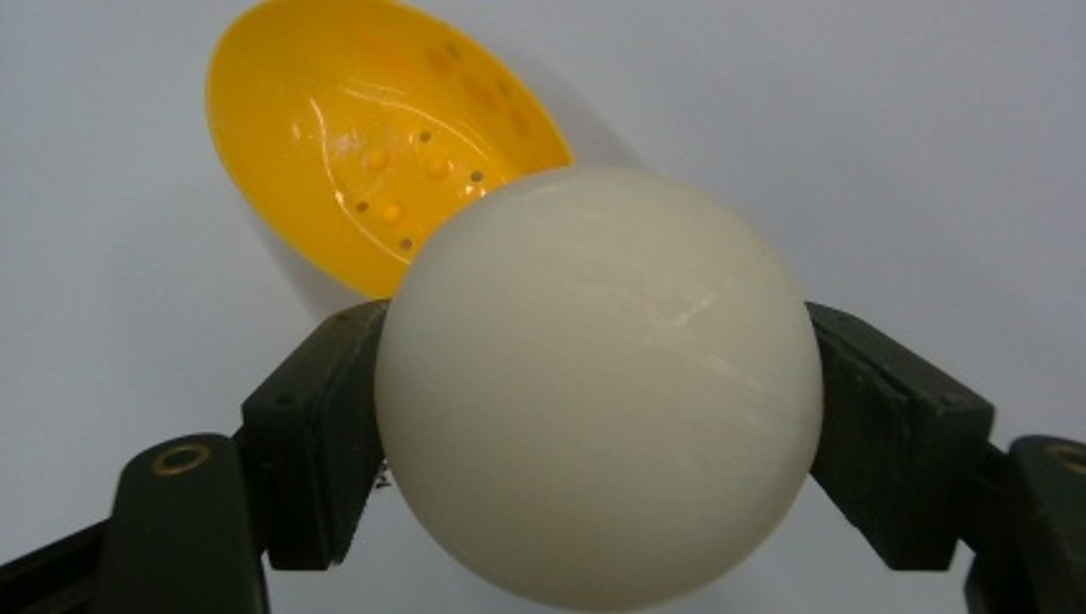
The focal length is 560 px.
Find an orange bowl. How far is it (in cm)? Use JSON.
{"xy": [372, 134], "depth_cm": 18.4}
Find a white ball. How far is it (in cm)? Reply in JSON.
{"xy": [595, 385], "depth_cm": 7.5}
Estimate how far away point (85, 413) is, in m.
0.19
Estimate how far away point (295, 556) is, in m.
0.07
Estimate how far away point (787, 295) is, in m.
0.08
